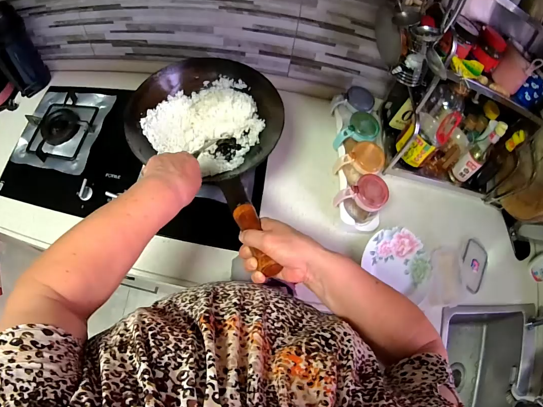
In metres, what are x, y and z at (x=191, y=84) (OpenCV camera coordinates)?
(-0.186, -0.291, 0.698)

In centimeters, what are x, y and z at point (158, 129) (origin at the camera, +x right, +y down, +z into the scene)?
(-24.5, -16.3, 63.9)

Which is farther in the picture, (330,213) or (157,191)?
(330,213)

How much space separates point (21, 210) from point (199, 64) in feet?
1.940

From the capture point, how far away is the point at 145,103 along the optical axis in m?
0.636

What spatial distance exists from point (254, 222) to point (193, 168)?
12.1 centimetres

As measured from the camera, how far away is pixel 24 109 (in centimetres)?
70.5

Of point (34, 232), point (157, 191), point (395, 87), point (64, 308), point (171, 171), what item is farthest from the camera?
point (395, 87)

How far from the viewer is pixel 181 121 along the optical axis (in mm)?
668

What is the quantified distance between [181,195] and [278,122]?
12.41 inches

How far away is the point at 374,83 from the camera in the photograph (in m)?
0.837

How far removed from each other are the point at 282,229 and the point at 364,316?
0.526ft

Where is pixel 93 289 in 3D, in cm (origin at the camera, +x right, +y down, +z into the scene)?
(-18.9, 9.8, 28.8)

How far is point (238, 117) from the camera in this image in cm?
65.8

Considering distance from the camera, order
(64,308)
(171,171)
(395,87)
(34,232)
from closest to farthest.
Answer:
(64,308) → (171,171) → (34,232) → (395,87)

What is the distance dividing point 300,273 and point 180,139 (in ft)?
1.362

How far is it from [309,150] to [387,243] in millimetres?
309

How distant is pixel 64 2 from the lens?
0.576 metres

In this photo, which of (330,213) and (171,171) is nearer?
(171,171)

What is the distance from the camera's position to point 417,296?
682 millimetres

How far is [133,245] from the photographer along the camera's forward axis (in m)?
0.334

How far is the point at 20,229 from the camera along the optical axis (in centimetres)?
59.1
